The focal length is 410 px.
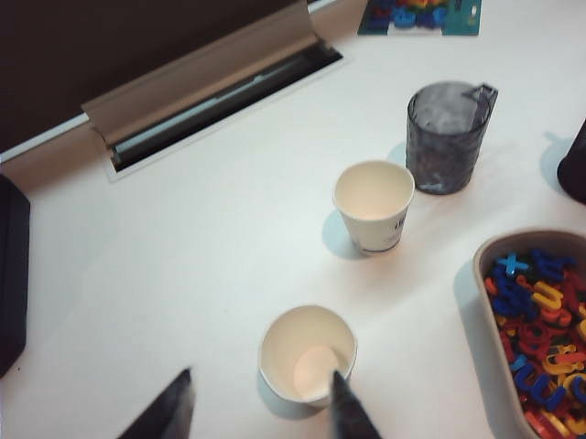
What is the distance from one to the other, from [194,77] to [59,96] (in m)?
0.19

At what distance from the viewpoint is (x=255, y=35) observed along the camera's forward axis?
0.64m

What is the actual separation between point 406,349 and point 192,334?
0.692 feet

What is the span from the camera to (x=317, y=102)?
0.59 meters

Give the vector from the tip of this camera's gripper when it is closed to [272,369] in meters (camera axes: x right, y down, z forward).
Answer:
(-0.013, 0.079, 0.233)

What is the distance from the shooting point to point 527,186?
0.45m

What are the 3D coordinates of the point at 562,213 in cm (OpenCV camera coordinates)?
(26.8, -0.7, 42.7)

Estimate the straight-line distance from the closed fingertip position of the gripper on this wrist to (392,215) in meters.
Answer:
0.28

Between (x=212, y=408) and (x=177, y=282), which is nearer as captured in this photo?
(x=212, y=408)

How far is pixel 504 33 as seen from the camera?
1.965 feet

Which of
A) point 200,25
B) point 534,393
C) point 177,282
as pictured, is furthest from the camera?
point 200,25

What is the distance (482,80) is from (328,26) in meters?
0.27

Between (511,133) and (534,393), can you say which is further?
(511,133)

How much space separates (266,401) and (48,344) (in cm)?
25.3

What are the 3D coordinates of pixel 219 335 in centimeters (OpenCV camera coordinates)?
(-8.2, 11.6, 41.9)

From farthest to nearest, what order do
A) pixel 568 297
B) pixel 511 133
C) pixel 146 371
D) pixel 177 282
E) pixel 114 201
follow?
1. pixel 114 201
2. pixel 511 133
3. pixel 177 282
4. pixel 146 371
5. pixel 568 297

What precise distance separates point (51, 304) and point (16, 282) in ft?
0.15

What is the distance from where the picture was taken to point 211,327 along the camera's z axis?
0.42m

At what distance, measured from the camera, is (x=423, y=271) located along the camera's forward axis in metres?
0.42

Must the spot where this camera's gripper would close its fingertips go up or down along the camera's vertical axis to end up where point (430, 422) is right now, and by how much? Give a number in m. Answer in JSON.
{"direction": "down", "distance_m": 0.128}

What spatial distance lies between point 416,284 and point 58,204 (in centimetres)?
47.6

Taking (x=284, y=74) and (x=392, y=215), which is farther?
(x=284, y=74)

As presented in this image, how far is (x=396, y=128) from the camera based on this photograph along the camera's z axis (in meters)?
0.53

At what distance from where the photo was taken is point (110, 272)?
1.596 feet

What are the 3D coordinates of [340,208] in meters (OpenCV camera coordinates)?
(0.036, -0.010, 0.376)

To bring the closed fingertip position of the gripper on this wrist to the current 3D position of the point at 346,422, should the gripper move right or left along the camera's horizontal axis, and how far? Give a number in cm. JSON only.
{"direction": "right", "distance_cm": 1.8}

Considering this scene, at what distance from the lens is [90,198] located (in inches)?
22.07
